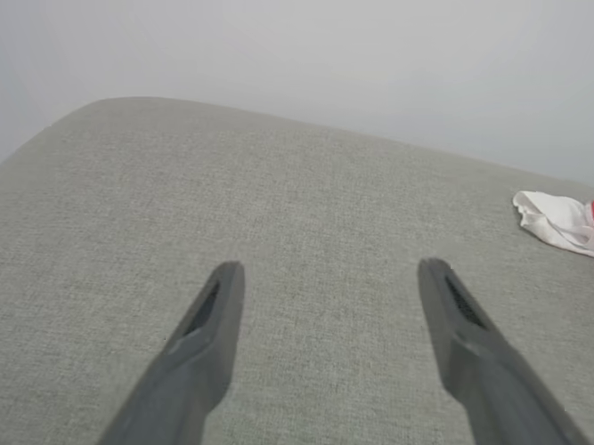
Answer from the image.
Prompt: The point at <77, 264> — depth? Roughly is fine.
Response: Estimated at 27 cm.

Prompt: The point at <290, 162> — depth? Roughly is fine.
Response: Estimated at 37 cm.

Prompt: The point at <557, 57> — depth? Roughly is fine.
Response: Estimated at 50 cm.

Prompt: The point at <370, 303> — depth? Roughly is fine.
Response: Estimated at 25 cm.

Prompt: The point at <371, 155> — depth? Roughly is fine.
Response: Estimated at 39 cm.

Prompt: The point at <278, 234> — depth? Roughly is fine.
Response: Estimated at 29 cm.

